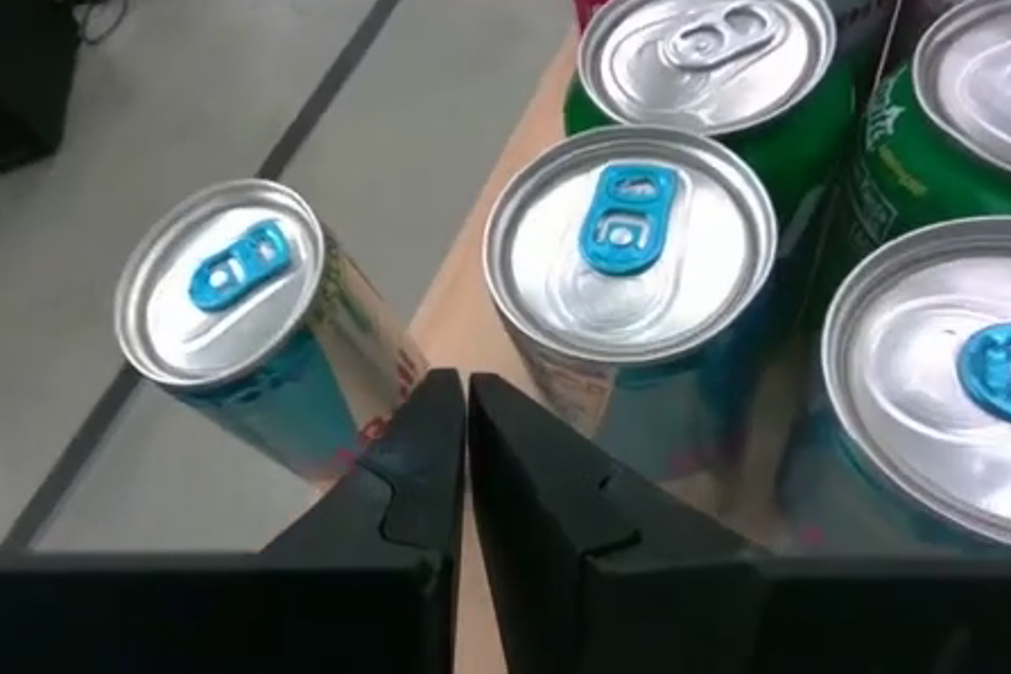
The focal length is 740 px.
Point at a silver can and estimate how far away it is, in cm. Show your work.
Position in the image: (258, 331)
Edges: (191, 406), (343, 254)
Apparent size = sqrt((343 - 191)^2 + (406 - 254)^2) = 215 px
Actual size: about 4.5 cm
Distance = focal length * actual size / apparent size = 740 * 4.5 / 215 = 15.5 cm
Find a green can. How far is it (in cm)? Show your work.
Position in the image: (704, 53)
Edges: (603, 5), (840, 156)
Apparent size = sqrt((840 - 603)^2 + (156 - 5)^2) = 281 px
Actual size: about 6.4 cm
Distance = focal length * actual size / apparent size = 740 * 6.4 / 281 = 16.9 cm
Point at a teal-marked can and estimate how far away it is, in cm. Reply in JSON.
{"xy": [951, 446], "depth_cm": 9.9}
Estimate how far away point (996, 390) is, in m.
0.100
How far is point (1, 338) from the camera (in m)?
1.803
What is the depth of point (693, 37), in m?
0.164
